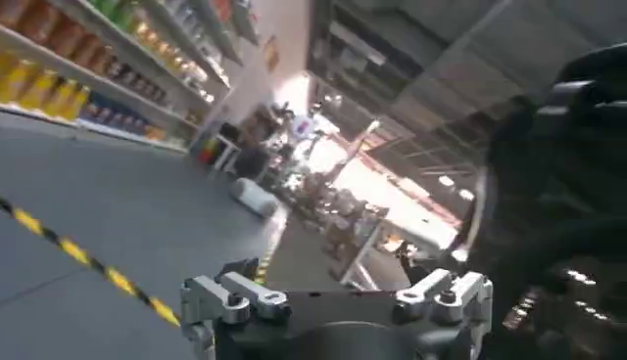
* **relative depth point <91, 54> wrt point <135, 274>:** 0.7m.
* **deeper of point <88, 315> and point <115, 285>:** Point <115, 285>.
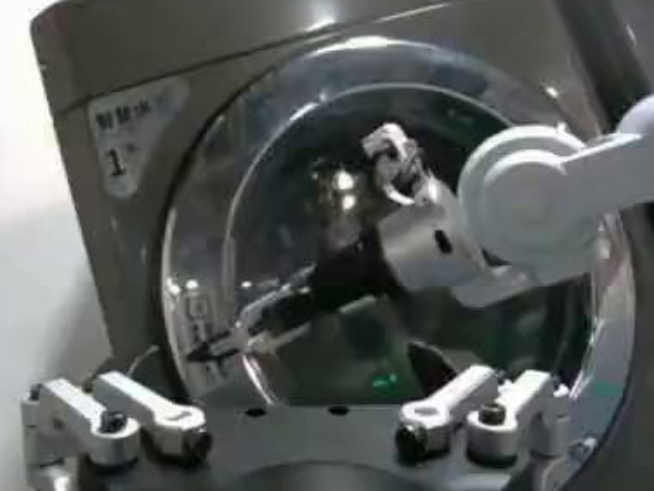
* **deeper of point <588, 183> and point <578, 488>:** Point <578, 488>.
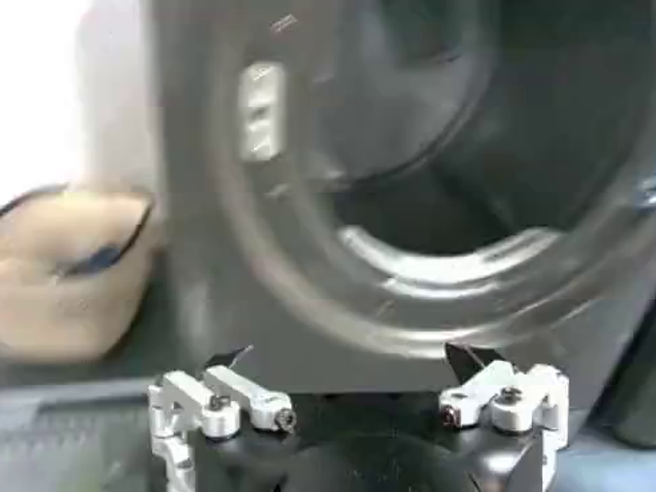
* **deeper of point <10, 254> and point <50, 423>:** Point <10, 254>.
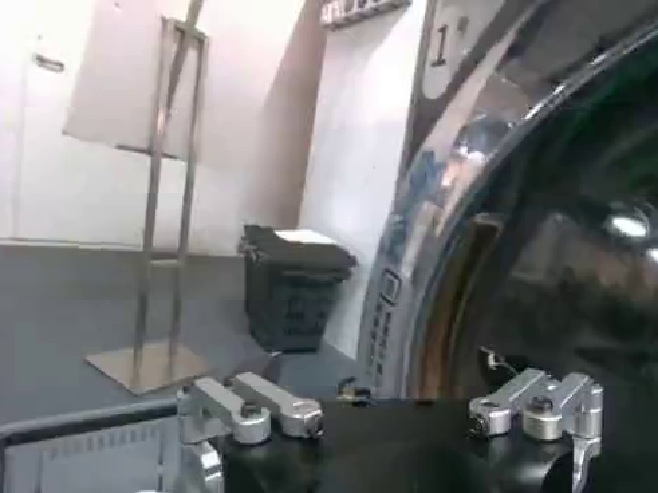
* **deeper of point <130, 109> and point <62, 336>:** Point <62, 336>.
